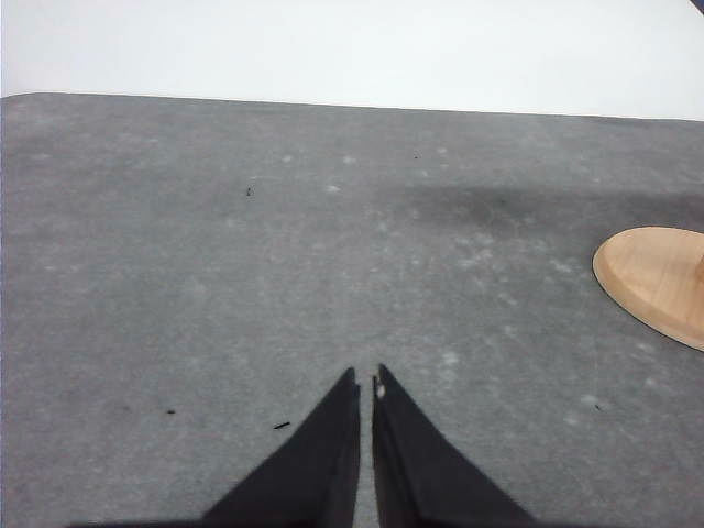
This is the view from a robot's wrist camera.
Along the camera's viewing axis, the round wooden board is 35.9 centimetres out.
